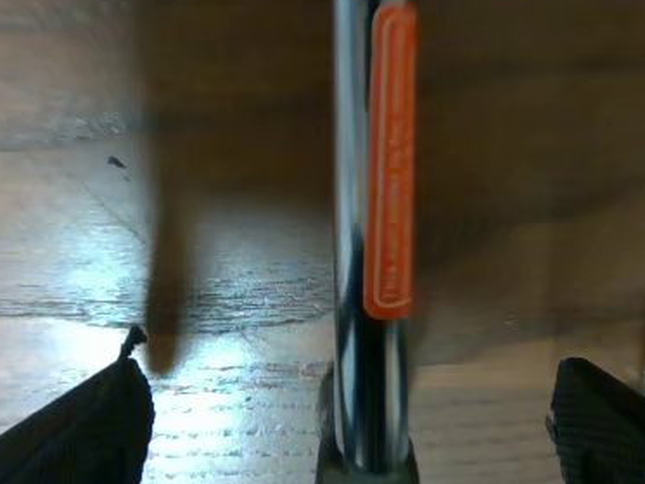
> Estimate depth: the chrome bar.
roughly 68 mm
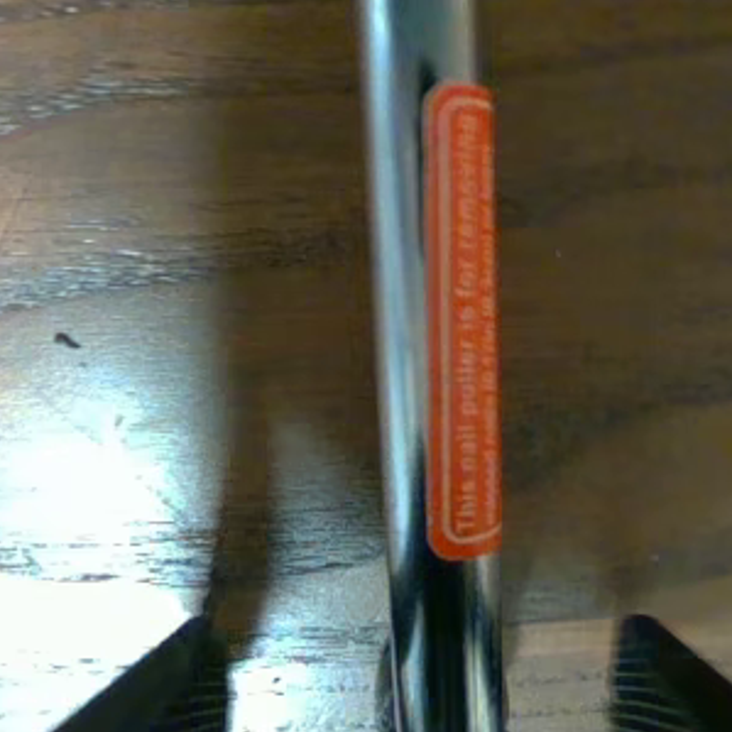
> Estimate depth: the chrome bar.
roughly 67 mm
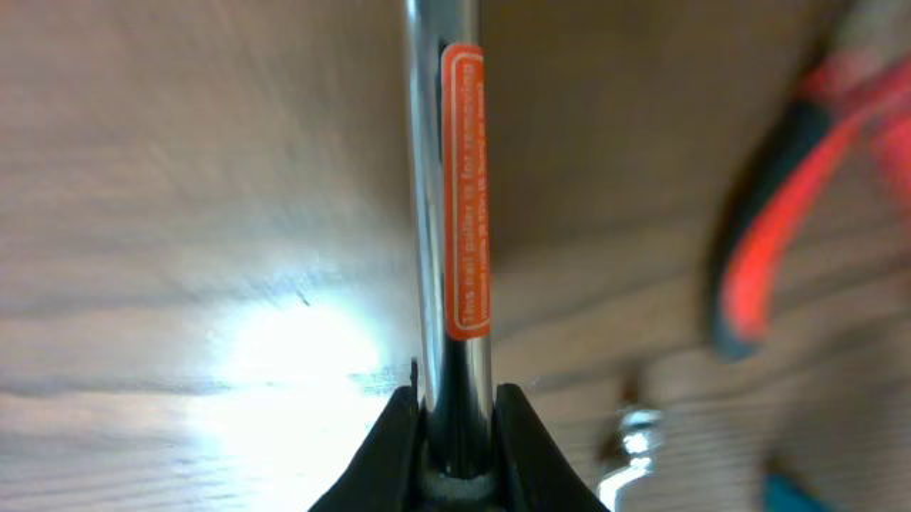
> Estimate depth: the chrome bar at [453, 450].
roughly 65 mm
